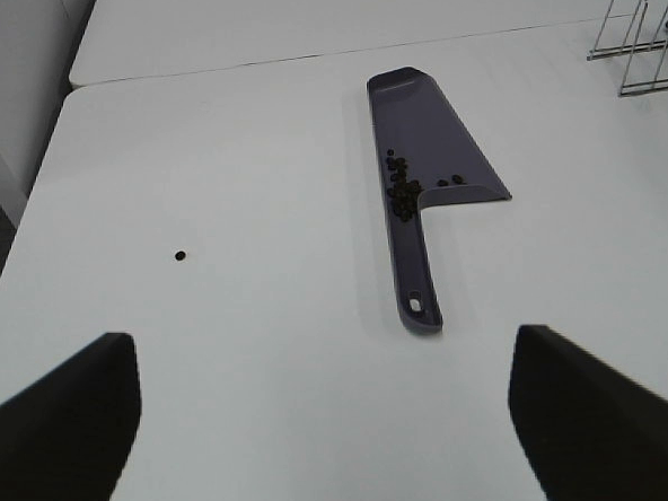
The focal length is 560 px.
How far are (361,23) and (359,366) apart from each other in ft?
1.547

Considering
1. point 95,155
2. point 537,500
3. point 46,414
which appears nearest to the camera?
point 46,414

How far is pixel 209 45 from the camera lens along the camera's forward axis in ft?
2.231

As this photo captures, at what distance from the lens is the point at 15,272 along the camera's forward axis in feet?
1.548

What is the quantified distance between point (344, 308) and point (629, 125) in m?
0.339

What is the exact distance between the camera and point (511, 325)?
41.1 cm

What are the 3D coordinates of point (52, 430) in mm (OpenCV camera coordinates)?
(-43, 27, 86)

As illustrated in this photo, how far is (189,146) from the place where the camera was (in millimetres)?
563

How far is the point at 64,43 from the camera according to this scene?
27.85 inches

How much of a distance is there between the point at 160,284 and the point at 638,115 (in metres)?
0.475

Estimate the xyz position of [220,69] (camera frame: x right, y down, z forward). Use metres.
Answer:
(-0.134, -0.214, 0.647)

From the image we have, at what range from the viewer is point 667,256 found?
44.2 cm

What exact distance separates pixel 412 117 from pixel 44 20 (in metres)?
0.456

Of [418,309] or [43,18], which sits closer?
[418,309]

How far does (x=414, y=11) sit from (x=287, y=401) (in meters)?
0.531

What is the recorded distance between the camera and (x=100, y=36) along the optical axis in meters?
0.708

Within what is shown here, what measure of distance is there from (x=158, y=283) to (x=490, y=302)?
0.263 meters

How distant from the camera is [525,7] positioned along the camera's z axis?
2.258 ft

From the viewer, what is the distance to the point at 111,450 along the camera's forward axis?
10.7 cm

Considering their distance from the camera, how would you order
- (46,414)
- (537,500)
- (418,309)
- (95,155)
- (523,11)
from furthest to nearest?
(523,11), (95,155), (418,309), (537,500), (46,414)

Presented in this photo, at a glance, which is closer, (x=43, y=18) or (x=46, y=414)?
(x=46, y=414)

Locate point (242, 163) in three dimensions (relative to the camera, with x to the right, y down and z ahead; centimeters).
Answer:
(-9.1, -8.6, 54.2)

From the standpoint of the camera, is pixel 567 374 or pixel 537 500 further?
pixel 537 500
